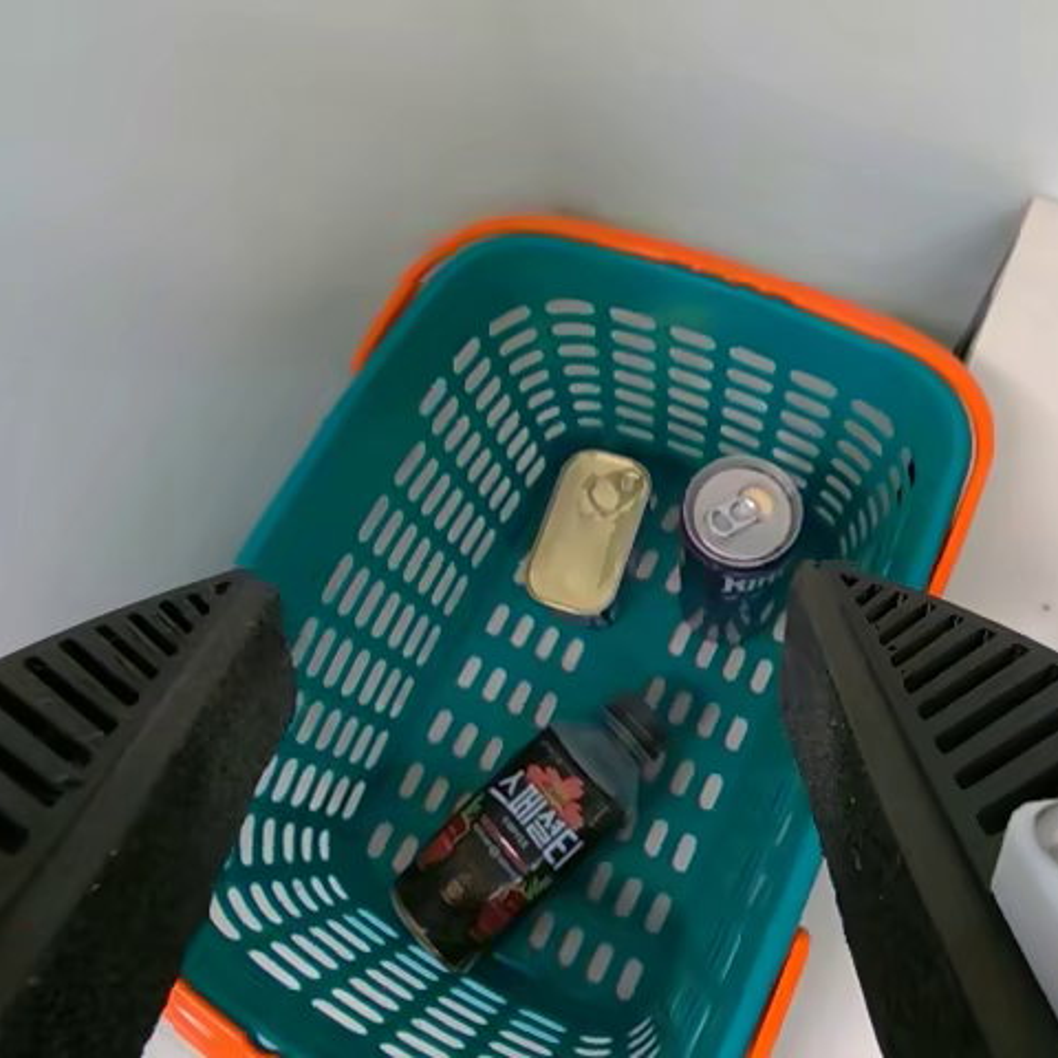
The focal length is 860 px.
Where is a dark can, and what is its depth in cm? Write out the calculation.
Location: (741, 512)
Edges: (682, 536), (790, 559)
Size in the image = sqrt((790 - 682)^2 + (559 - 536)^2) = 110 px
Physical size: about 5.0 cm
Distance = focal length * physical size / size in the image = 860 * 5.0 / 110 = 39.1 cm
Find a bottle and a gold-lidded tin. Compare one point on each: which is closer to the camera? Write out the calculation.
Bottle: at (560, 794), depth: about 43.8 cm
Gold-lidded tin: at (600, 497), depth: about 51.8 cm
Compare the depths: 43.8 < 51.8
Answer: bottle
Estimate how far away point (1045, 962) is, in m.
0.06
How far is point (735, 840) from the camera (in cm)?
45.4
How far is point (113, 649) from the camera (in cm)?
9.7
